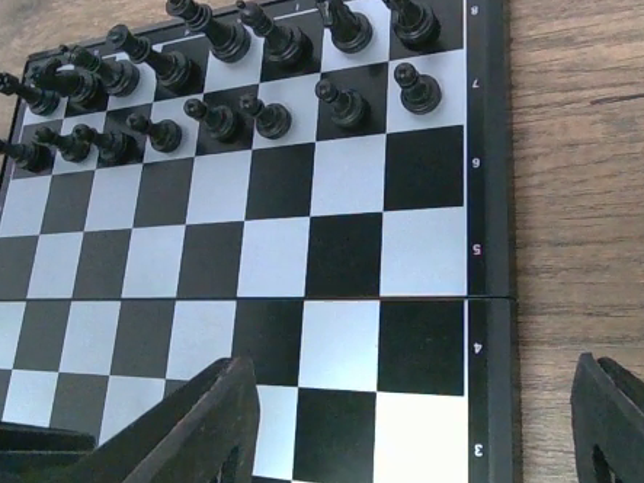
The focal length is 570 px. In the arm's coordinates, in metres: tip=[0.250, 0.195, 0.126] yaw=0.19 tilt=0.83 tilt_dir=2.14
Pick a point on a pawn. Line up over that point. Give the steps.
Pawn: at (422, 95)
Going straight down, the gripper lands at: (538, 385)
Gap right in the image ≈ -0.031 m
Gap up in the image ≈ 0.104 m
Image right, in the arm's axes = (cos(yaw), sin(yaw)) = (cos(0.19), sin(0.19)) = (0.982, 0.189)
Image up, in the arm's axes = (-sin(yaw), cos(yaw)) = (-0.189, 0.982)
Move = gap right × image right + gap up × image up = -0.031 × (0.982, 0.189) + 0.104 × (-0.189, 0.982) = (-0.050, 0.096) m
Goal = tip + move = (0.250, 0.195) + (-0.050, 0.096) = (0.200, 0.291) m
Length of the move = √((-0.050)² + 0.096²) = 0.108 m
Lined up before the move (within 0.02 m)? 0.108 ≥ 0.02, so no
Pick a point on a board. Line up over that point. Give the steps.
Board: at (337, 255)
Going straight down, the gripper lands at: (538, 385)
Gap right in the image ≈ -0.069 m
Gap up in the image ≈ 0.047 m
Image right, in the arm's axes = (cos(yaw), sin(yaw)) = (cos(0.19), sin(0.19)) = (0.982, 0.189)
Image up, in the arm's axes = (-sin(yaw), cos(yaw)) = (-0.189, 0.982)
Move = gap right × image right + gap up × image up = -0.069 × (0.982, 0.189) + 0.047 × (-0.189, 0.982) = (-0.077, 0.033) m
Goal = tip + move = (0.250, 0.195) + (-0.077, 0.033) = (0.173, 0.228) m
Length of the move = √((-0.077)² + 0.033²) = 0.084 m
Lined up before the move (within 0.02 m)? 0.084 ≥ 0.02, so no
